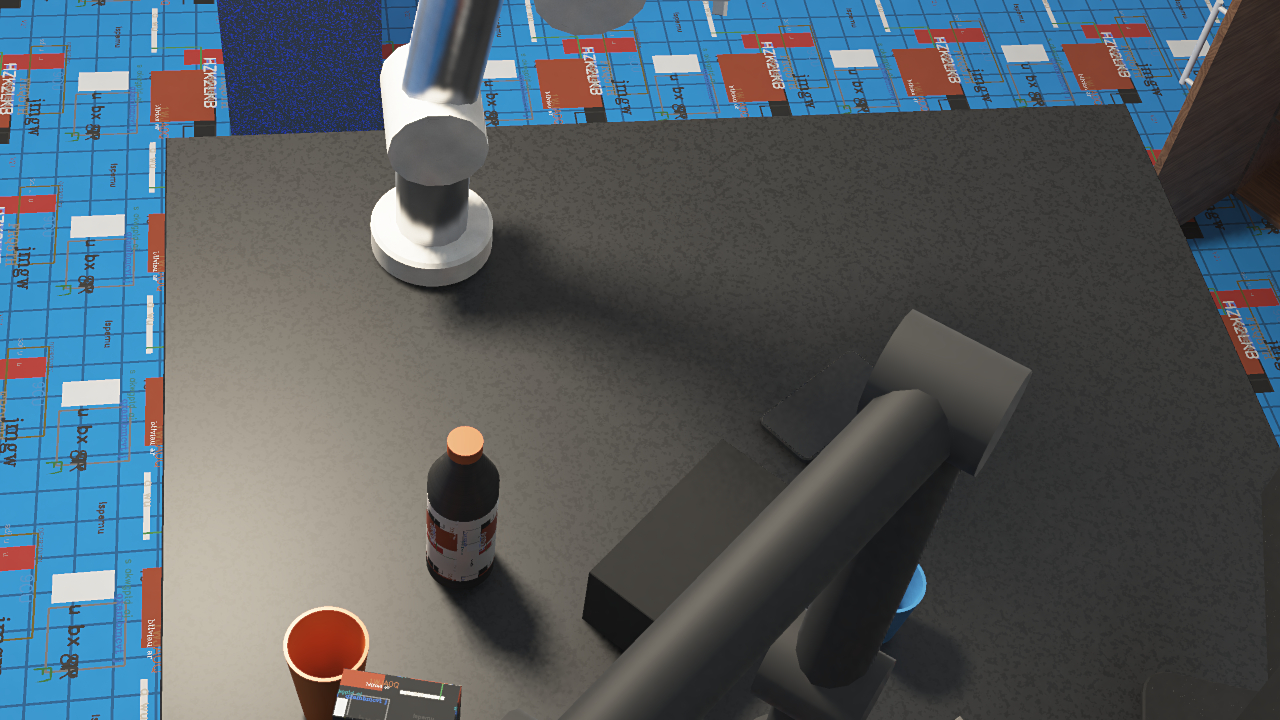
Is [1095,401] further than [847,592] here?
Yes

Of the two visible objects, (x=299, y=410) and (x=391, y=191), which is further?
(x=391, y=191)

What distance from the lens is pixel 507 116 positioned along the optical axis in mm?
3182

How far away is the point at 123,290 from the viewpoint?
9.357 ft

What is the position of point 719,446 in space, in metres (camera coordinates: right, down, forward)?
(0.073, 0.079, 1.631)

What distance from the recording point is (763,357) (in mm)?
1806

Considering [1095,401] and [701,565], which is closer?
[701,565]

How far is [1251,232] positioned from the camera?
319.4cm

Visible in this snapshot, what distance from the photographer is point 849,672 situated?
1.314m

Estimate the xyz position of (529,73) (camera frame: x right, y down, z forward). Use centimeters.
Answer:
(-20.3, -52.5, 325.6)

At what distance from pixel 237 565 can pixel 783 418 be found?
541mm

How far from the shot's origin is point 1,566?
2525mm

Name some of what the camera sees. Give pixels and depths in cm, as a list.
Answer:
- bottle (462, 512): 150.4 cm

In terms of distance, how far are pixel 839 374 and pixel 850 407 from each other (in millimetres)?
42

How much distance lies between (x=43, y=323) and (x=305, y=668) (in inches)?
58.62

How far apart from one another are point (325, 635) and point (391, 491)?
21.0 cm

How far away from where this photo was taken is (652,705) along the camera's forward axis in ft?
3.274

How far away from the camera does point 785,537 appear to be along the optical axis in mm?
1053
